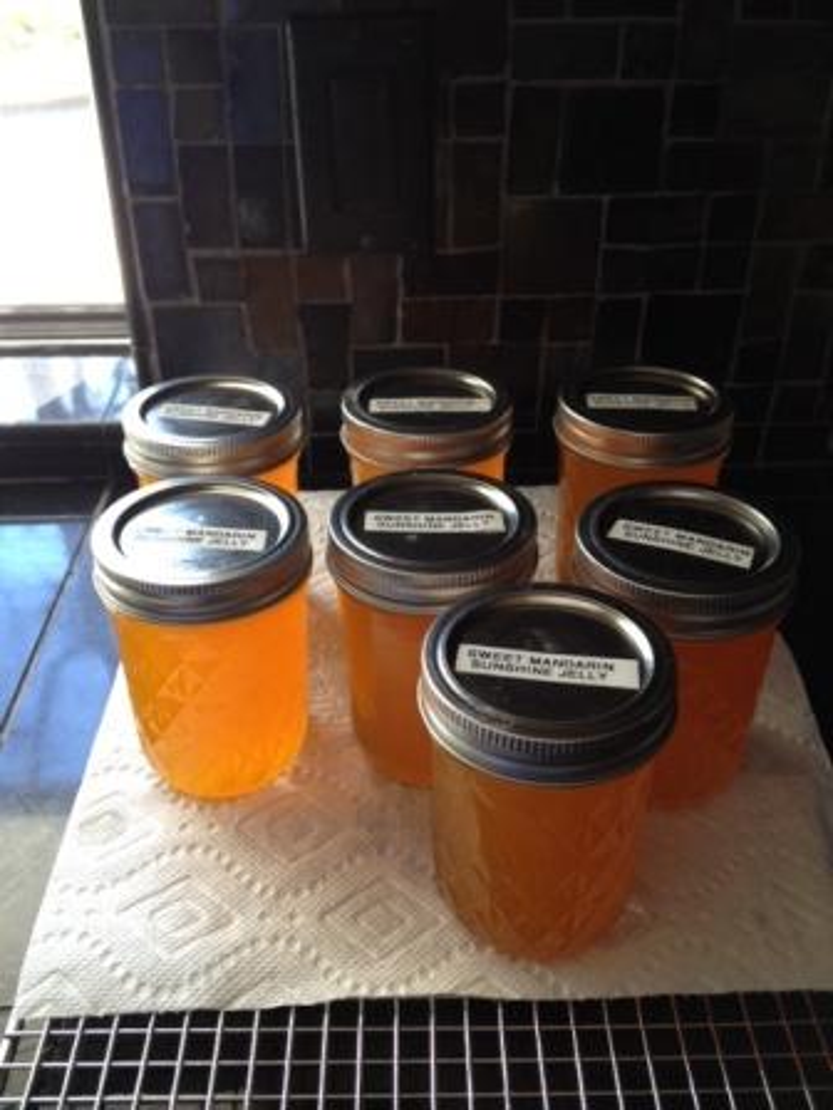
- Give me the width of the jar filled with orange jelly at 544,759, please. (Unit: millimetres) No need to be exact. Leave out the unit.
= 61
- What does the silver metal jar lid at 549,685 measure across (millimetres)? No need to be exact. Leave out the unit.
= 72
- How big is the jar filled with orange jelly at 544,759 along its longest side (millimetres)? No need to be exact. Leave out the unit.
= 107
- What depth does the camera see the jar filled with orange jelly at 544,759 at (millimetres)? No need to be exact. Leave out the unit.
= 445
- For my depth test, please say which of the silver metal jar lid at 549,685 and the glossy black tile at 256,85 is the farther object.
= glossy black tile
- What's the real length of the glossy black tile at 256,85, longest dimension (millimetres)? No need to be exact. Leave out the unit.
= 43
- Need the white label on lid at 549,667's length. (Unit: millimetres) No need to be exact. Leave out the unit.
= 52
